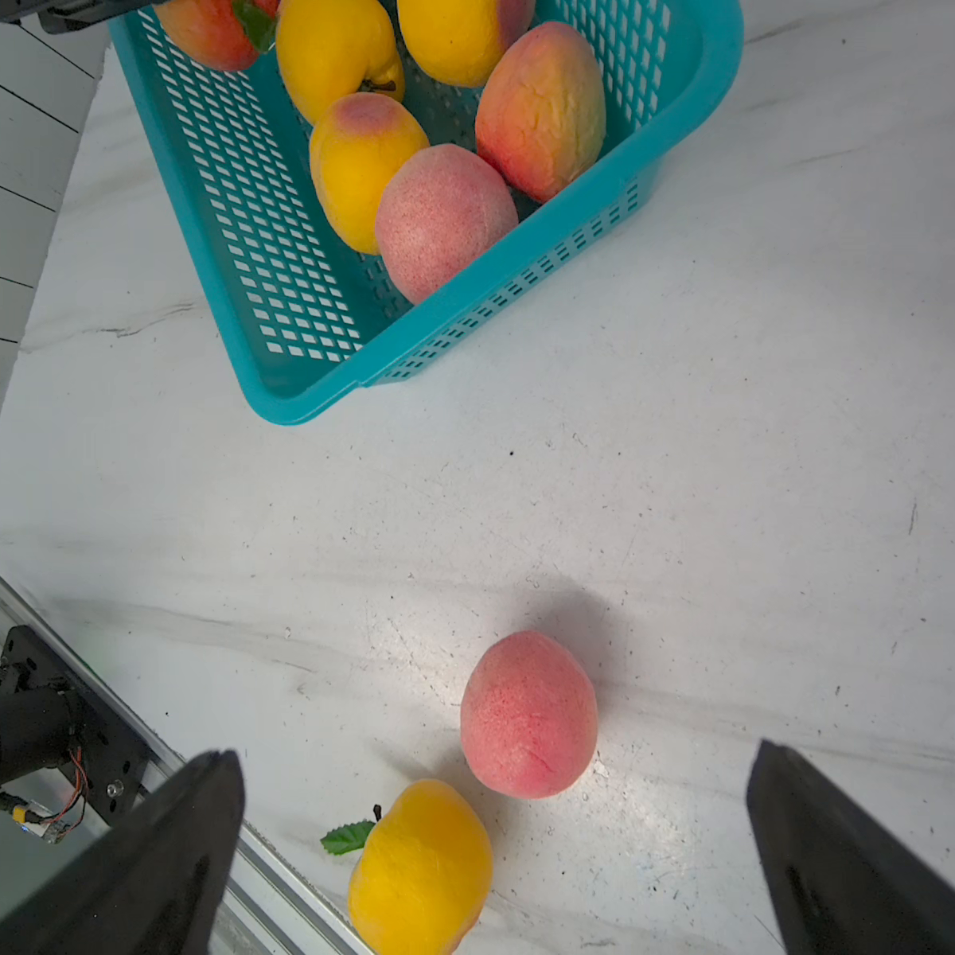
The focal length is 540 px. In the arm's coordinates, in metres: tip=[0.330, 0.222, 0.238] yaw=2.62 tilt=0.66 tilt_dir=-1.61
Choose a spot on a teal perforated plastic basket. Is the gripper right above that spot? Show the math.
Teal perforated plastic basket: pixel (321, 329)
Where the gripper would land: (627, 619)
Offset right in the image ≈ -0.181 m
Offset up in the image ≈ 0.165 m
Image right, in the arm's axes = (cos(yaw), sin(yaw)) = (cos(2.62), sin(2.62)) = (-0.867, 0.498)
Image up, in the arm's axes = (-sin(yaw), cos(yaw)) = (-0.498, -0.867)
Move = offset right × image right + offset up × image up = -0.181 × (-0.867, 0.498) + 0.165 × (-0.498, -0.867) = (0.075, -0.233) m
Target = tip + move = (0.330, 0.222) + (0.075, -0.233) = (0.405, -0.011) m
Length of the move = √(0.075² + (-0.233)²) = 0.245 m
Lined up (within 0.02 m)? 0.245 ≥ 0.02, so no
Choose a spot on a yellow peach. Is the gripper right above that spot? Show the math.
Yellow peach: pixel (369, 134)
Where the gripper would land: (627, 619)
Offset right in the image ≈ -0.123 m
Offset up in the image ≈ 0.246 m
Image right, in the arm's axes = (cos(yaw), sin(yaw)) = (cos(2.62), sin(2.62)) = (-0.867, 0.498)
Image up, in the arm's axes = (-sin(yaw), cos(yaw)) = (-0.498, -0.867)
Move = offset right × image right + offset up × image up = -0.123 × (-0.867, 0.498) + 0.246 × (-0.498, -0.867) = (-0.016, -0.275) m
Target = tip + move = (0.330, 0.222) + (-0.016, -0.275) = (0.314, -0.053) m
Length of the move = √((-0.016)² + (-0.275)²) = 0.275 m
Lined up (within 0.02 m)? 0.275 ≥ 0.02, so no
